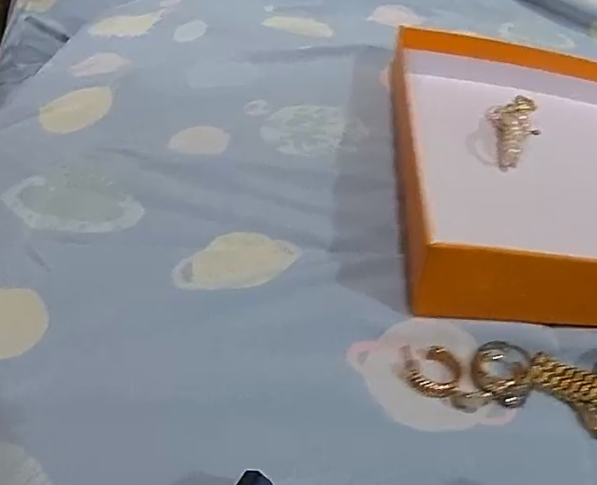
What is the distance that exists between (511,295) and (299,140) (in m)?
0.132

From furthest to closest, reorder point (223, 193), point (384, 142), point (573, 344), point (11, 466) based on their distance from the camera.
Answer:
point (384, 142), point (223, 193), point (573, 344), point (11, 466)

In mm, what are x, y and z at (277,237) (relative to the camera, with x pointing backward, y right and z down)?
(-206, -8, -2)

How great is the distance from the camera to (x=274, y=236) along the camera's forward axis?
207 millimetres

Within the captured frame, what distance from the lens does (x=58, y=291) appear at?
0.185 m

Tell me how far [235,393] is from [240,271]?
0.050 m

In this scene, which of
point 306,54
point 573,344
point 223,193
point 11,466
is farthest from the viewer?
point 306,54

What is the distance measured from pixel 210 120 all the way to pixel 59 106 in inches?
3.88

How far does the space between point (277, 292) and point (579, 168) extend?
175 mm

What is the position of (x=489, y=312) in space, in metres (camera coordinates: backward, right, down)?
(-0.172, 0.062, 0.022)

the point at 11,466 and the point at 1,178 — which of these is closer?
the point at 11,466

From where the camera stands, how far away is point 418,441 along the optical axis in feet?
0.468

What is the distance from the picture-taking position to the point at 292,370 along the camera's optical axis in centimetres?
16.1

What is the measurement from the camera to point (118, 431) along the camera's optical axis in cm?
14.5

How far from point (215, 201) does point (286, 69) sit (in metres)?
0.129

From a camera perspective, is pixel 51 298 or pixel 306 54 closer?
pixel 51 298

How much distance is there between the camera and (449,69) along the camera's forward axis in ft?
1.048

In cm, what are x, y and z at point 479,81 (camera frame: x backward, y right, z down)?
(-32.1, 10.7, -10.4)

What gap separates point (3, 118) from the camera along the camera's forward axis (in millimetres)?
290

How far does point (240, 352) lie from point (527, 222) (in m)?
0.133

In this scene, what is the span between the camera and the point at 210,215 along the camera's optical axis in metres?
0.216

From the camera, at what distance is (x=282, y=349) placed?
6.57 inches

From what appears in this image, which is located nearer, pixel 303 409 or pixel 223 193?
pixel 303 409
